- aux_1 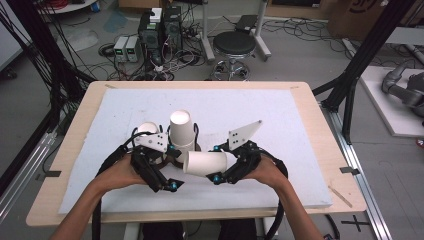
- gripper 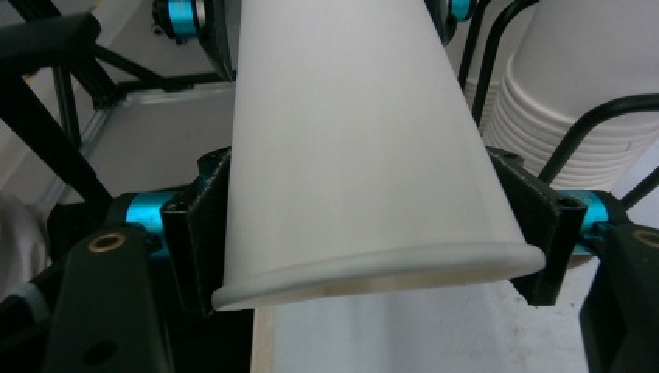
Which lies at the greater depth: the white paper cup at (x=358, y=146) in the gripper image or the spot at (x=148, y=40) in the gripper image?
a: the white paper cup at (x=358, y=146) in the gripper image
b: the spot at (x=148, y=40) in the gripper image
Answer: b
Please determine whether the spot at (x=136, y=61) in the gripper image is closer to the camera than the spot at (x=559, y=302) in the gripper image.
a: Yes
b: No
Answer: b
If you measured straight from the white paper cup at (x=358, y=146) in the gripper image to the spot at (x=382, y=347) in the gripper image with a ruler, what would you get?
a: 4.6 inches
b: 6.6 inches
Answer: b
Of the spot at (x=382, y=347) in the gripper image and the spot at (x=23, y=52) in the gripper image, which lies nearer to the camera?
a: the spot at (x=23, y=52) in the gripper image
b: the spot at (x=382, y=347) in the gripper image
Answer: b
